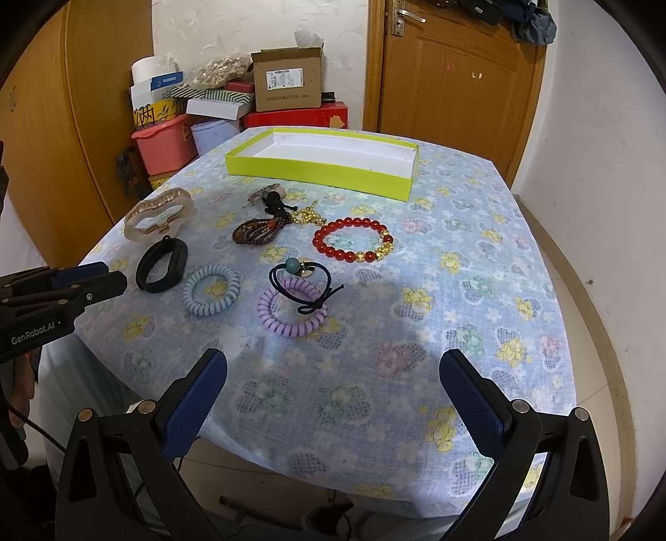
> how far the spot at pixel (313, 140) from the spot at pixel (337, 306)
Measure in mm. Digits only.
357
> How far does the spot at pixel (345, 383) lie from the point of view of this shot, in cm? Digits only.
15.5
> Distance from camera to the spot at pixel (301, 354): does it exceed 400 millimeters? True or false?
False.
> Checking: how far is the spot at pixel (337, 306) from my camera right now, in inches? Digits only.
7.7
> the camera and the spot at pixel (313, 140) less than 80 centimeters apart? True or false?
True.
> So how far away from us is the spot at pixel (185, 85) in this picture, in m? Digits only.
0.596
